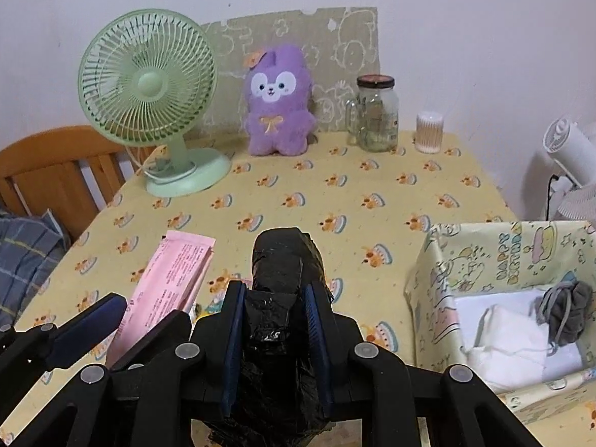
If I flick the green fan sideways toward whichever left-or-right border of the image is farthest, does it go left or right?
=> right
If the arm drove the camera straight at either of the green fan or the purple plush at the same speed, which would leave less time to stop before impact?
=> the green fan
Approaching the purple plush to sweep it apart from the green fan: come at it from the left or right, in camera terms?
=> left
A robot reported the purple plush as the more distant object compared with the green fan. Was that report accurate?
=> yes
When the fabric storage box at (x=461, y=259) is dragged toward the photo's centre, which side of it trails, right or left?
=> right
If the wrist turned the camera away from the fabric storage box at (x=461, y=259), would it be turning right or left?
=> left
